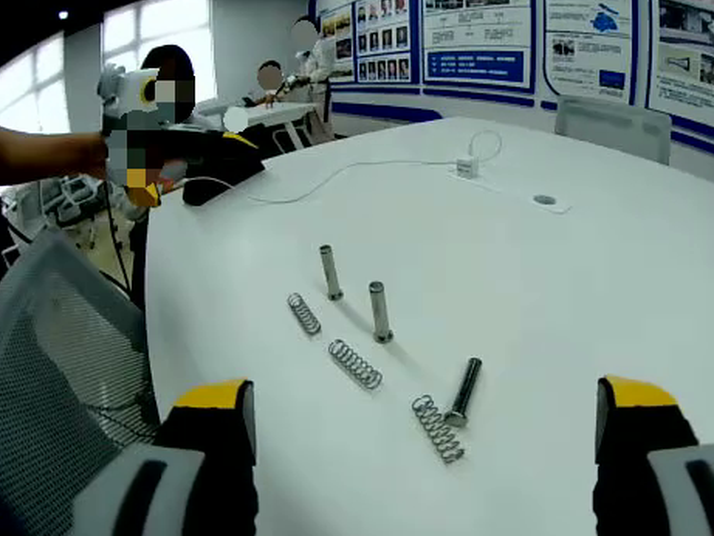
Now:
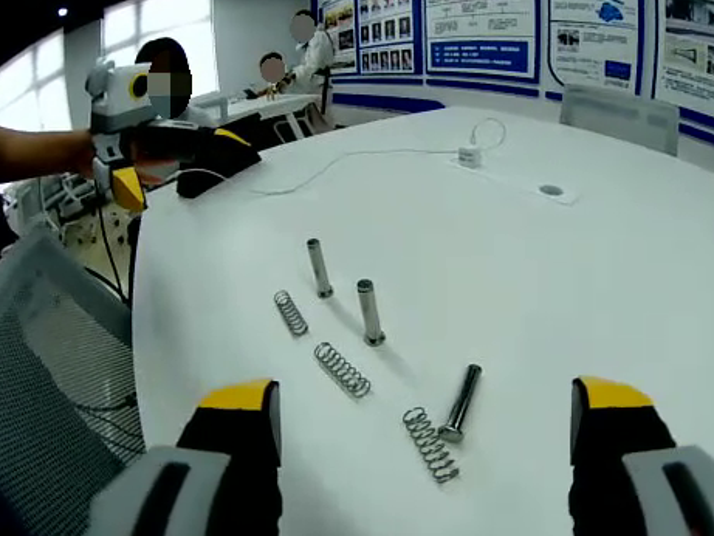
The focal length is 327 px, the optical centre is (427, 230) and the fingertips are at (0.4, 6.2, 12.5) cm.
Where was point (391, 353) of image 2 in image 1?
[399, 350]
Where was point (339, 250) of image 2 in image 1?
[346, 254]
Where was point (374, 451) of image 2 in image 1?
[385, 436]
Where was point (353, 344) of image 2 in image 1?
[364, 342]
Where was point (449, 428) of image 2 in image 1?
[455, 413]
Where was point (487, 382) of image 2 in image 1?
[488, 374]
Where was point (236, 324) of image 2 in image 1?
[250, 325]
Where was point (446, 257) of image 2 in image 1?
[448, 263]
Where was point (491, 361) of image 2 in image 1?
[490, 356]
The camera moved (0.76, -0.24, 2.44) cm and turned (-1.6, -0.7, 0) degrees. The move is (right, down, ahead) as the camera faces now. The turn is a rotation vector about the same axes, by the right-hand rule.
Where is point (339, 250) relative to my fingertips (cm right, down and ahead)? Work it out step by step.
In image 1: (346, 254)
Lens distortion: too large to triangulate
Depth ≈ 36.6 cm
Right of the camera ≈ -10.0 cm
Down from the camera ≈ 2.3 cm
From the fingertips = (right, down, depth) − fingertips = (-10.0, 2.3, 36.6) − (0.4, 6.2, 12.5) = (-10.4, -3.9, 24.1) cm
Between the fingers? no
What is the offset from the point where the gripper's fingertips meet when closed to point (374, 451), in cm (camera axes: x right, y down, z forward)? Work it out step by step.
In image 1: (385, 436)
Lens distortion: too large to triangulate
Depth ≈ 16.5 cm
Right of the camera ≈ -3.2 cm
Down from the camera ≈ 13.6 cm
From the fingertips = (right, down, depth) − fingertips = (-3.2, 13.6, 16.5) − (0.4, 6.2, 12.5) = (-3.6, 7.4, 4.0) cm
Between the fingers? no
